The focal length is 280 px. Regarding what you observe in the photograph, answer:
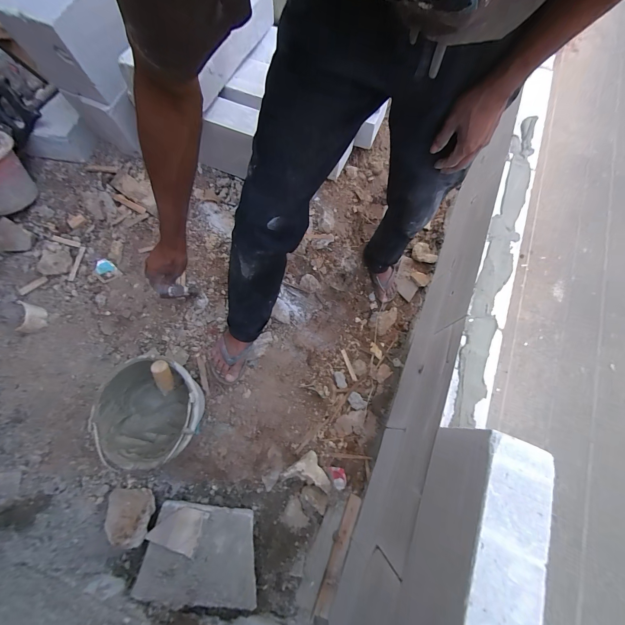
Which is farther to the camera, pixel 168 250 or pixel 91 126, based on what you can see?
pixel 91 126

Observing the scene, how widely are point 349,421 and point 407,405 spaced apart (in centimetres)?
23.2

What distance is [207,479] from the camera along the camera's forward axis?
818 mm

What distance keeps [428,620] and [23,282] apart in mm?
1272

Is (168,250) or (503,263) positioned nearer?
(168,250)

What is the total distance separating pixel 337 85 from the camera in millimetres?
404

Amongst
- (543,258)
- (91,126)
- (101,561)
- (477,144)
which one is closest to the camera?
(477,144)

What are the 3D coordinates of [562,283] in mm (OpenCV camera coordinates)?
(1792, -210, 2031)

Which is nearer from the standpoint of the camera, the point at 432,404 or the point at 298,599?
the point at 432,404

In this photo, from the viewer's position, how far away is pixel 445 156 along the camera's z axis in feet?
1.793

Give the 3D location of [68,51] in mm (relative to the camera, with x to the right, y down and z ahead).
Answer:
(-589, -628, 681)

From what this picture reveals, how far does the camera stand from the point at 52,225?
89.6cm

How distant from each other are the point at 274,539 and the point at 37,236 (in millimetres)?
1179

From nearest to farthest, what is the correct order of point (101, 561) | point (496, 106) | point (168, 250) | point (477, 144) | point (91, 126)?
point (496, 106) → point (477, 144) → point (168, 250) → point (101, 561) → point (91, 126)

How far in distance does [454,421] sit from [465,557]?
0.275 meters

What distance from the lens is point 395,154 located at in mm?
589

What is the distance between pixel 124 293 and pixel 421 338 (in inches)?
39.07

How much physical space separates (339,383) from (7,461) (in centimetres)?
94.8

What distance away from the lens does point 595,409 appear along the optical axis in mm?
1756

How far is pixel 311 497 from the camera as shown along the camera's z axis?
2.940ft

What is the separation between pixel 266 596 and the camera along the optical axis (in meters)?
0.809

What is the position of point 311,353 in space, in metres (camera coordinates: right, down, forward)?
(-0.002, 0.148, 1.016)

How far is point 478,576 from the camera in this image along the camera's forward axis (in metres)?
0.387
